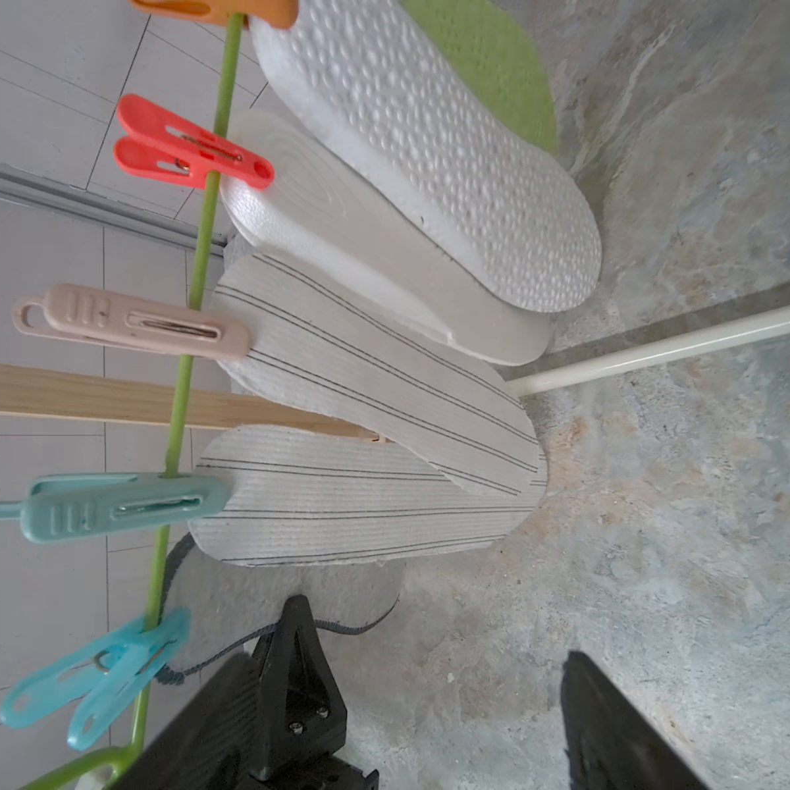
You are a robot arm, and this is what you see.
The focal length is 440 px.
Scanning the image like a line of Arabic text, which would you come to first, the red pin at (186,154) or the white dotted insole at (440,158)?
the white dotted insole
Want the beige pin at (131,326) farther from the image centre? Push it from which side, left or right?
right
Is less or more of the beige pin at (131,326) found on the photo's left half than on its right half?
more
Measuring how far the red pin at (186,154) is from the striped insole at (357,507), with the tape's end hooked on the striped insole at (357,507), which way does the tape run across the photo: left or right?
left
